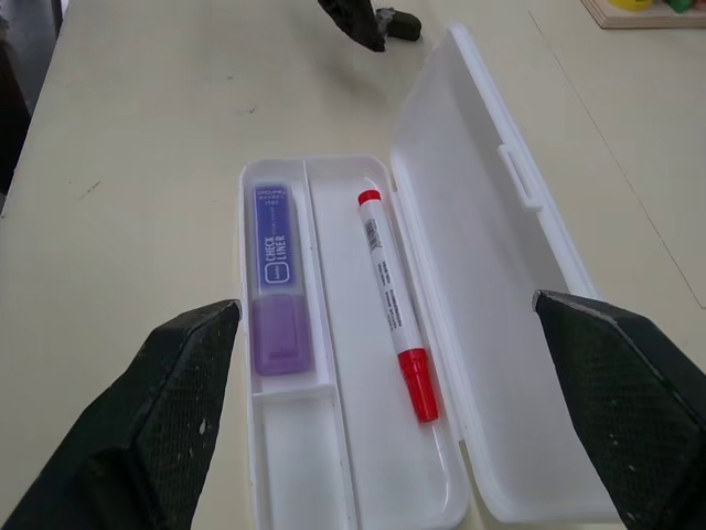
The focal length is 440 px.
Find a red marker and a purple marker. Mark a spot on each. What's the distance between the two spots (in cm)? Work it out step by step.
Red marker: pixel (410, 350), depth ~ 21.4 cm
Purple marker: pixel (280, 315), depth ~ 20.2 cm
Difference in the image plane ~ 6.5 cm
Depth difference = 21.4 - 20.2 = 1.2 cm
Straight-line distance = sqrt(difference in the image plane**2 + depth difference**2) = sqrt(6.5**2 + 1.2**2) = 6.6 cm
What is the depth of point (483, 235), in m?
0.184
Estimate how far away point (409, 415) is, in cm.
20.5
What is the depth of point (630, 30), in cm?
40.8
